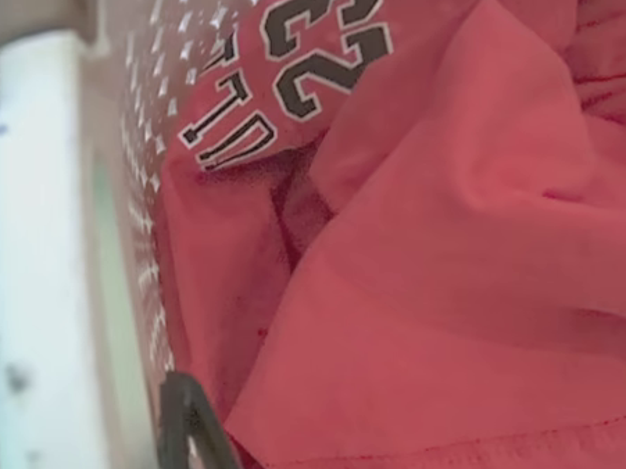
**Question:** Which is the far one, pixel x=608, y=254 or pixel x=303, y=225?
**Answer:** pixel x=303, y=225

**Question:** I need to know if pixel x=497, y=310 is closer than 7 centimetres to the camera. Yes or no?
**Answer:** no

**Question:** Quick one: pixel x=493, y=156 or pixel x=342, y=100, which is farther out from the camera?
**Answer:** pixel x=342, y=100

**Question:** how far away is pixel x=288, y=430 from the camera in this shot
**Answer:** 14.9 centimetres

